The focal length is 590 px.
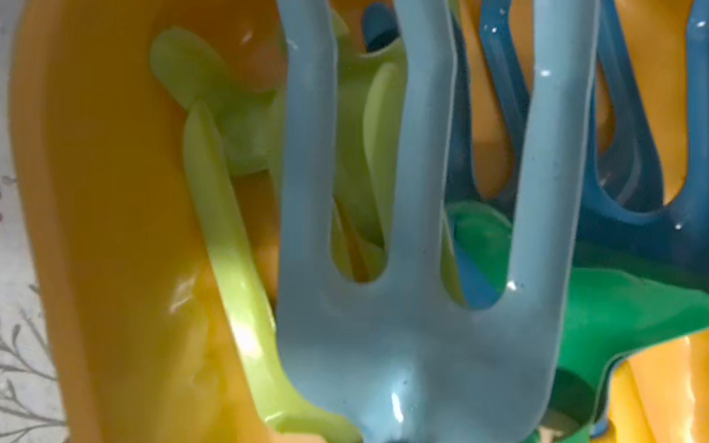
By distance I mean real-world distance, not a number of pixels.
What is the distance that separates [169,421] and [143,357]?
16 mm

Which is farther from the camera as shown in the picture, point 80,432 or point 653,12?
point 653,12

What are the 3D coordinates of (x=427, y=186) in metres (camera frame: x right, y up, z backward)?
(0.016, 0.007, -0.123)

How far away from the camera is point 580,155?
112mm

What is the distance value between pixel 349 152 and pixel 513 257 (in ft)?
0.147

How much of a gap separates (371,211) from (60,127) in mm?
62

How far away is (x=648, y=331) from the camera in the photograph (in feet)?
0.439

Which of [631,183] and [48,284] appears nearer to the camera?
[48,284]

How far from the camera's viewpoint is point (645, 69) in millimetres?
163

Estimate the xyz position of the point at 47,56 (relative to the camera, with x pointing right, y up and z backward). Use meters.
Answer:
(-0.049, 0.026, -0.106)

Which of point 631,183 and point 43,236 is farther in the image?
point 631,183

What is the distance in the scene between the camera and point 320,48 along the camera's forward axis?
0.417 ft

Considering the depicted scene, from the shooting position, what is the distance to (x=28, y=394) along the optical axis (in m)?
0.182

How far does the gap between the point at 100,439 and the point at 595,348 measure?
0.105 m

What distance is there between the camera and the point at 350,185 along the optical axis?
141 millimetres

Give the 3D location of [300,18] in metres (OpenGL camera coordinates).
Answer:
(-0.010, 0.040, -0.126)

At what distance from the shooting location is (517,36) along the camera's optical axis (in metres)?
0.158

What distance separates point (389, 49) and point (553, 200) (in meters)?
0.052

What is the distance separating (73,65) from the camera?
113 millimetres

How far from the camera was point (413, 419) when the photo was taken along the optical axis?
12.6 cm
